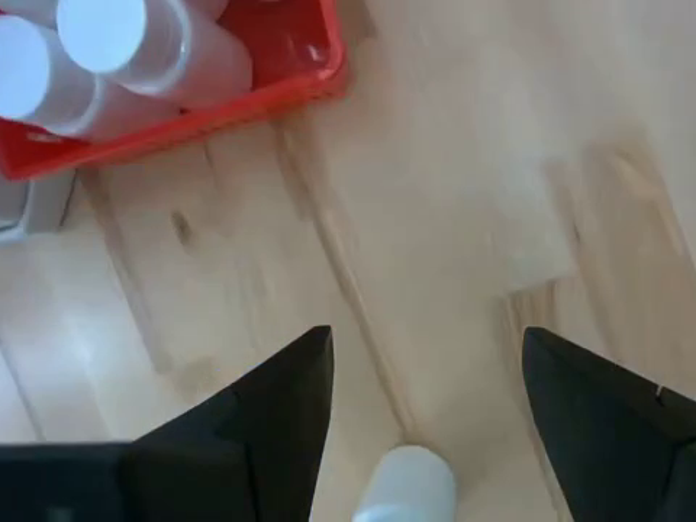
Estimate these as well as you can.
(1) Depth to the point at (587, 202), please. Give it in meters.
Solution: Depth: 0.204 m.
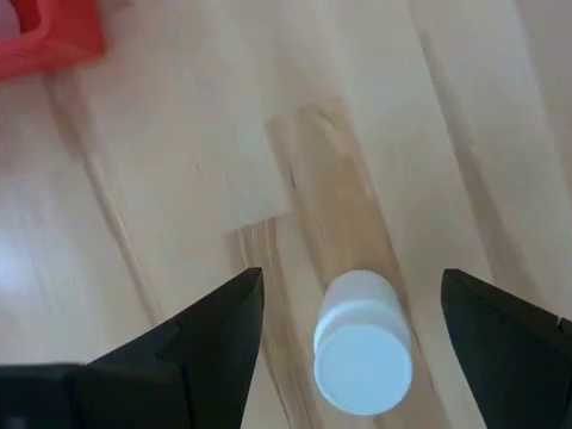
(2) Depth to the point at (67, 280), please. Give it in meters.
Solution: Depth: 0.239 m.
